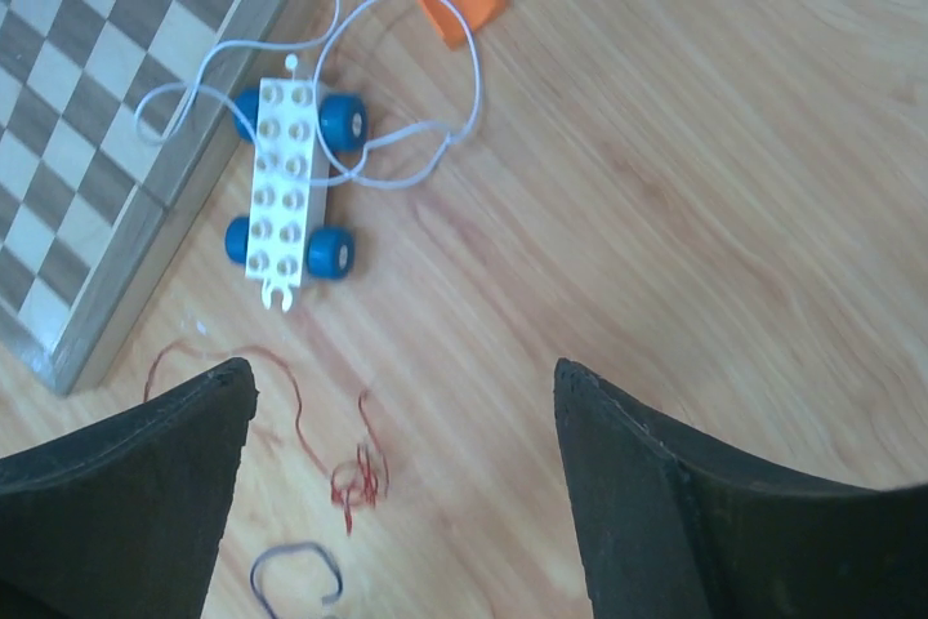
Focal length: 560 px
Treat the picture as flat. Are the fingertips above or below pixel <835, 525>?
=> above
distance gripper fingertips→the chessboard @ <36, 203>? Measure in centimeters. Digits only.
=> 28.2
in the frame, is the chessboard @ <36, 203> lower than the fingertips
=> no
